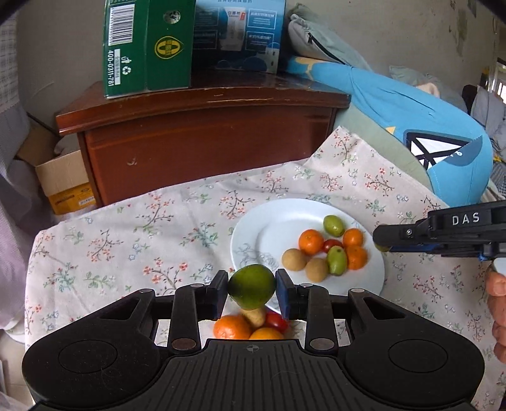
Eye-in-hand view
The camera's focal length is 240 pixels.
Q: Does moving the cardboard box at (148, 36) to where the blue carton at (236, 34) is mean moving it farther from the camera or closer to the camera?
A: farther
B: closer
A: A: farther
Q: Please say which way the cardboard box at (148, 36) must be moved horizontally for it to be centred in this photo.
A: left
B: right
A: B: right
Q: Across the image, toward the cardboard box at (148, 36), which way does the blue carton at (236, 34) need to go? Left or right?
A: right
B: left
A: B: left
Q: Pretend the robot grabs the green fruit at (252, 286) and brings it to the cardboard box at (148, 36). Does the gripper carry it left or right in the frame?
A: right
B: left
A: B: left
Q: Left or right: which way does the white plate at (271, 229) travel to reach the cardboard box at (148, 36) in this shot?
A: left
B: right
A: A: left
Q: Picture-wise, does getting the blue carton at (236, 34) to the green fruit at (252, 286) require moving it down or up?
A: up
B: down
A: B: down
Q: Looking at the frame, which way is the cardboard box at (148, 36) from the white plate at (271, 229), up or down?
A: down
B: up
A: B: up
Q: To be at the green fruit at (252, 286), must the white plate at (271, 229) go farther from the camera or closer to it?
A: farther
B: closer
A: B: closer
